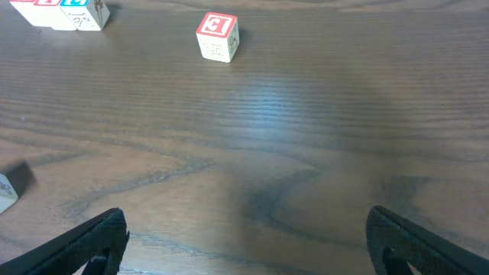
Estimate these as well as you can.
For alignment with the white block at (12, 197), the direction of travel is left.
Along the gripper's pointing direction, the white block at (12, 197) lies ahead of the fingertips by 0.080 m.
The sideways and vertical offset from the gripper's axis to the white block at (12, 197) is 0.178 m to the left and 0.050 m down.
